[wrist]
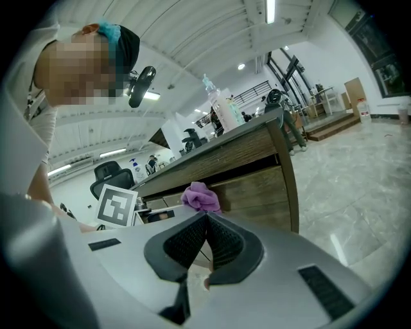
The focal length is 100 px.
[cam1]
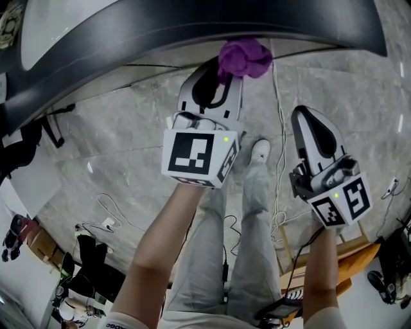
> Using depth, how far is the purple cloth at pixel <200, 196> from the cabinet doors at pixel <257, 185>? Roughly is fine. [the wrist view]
0.11 m
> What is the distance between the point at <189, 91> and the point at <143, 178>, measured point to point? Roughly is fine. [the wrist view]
3.15 m
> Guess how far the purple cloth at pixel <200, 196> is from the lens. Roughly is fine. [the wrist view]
0.19 m
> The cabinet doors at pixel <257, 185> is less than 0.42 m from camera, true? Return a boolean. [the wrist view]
true
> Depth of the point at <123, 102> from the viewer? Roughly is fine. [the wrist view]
1.78 m
